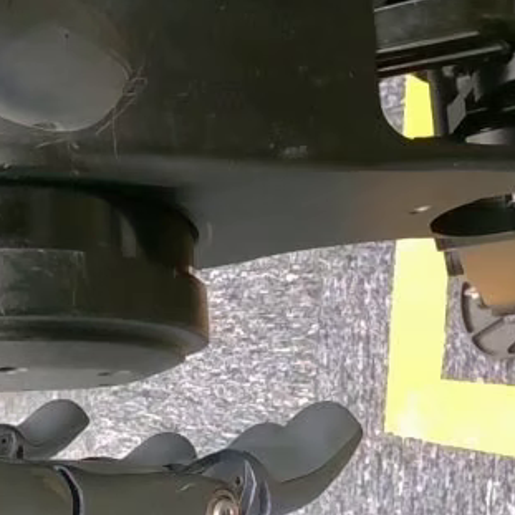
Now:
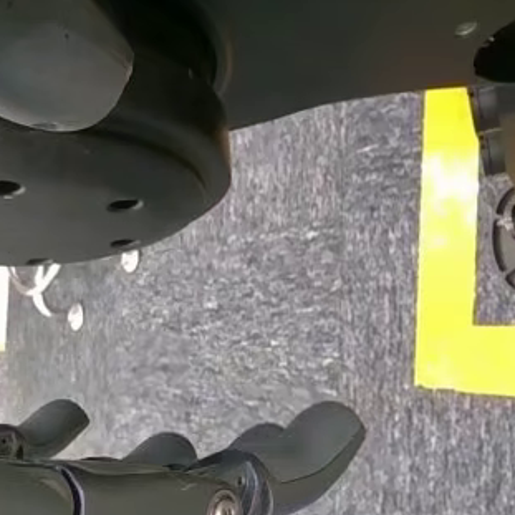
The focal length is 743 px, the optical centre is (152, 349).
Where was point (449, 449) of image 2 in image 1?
[415, 495]
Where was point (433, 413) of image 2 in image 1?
[401, 459]
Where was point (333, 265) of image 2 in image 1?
[311, 309]
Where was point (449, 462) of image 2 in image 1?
[415, 508]
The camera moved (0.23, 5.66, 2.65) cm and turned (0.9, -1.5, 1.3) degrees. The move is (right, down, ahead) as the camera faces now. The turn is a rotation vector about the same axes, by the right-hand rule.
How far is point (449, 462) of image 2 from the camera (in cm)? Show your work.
Same point in image 1: (415, 508)
Lens distortion: small
Corrected for the turn = (415, 508) rotated by (-0.9, 1.5, -1.3) degrees = (442, 516)
Parallax in y = 516 − 462 = 54 px
Pixels from centre = 516 − 349 = 167 px
Depth = (focal length × move down − pixels from centre × move ahead) / parallax = (743 × 5.66 − 167 × 2.65) / 54 = (4205.38 − 442.55) / 54 = 3762.83 / 54 = 69.7 cm
